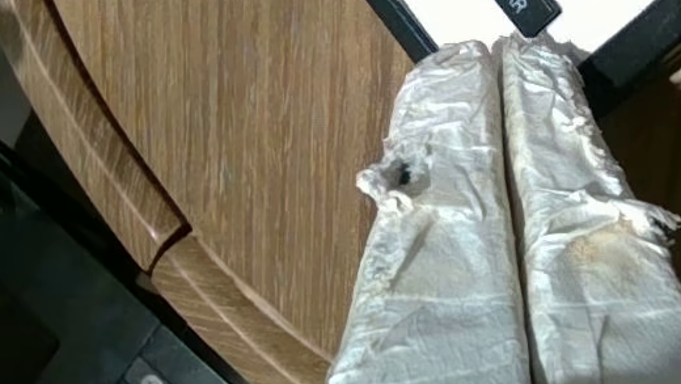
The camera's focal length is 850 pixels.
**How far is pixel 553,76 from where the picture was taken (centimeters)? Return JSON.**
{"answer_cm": 11.1}

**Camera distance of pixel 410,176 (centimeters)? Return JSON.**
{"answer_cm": 9.8}

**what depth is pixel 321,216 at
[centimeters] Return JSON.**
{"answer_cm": 20.0}

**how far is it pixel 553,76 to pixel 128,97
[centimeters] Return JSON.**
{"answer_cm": 14.2}

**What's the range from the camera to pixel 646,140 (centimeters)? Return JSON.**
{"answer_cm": 16.4}

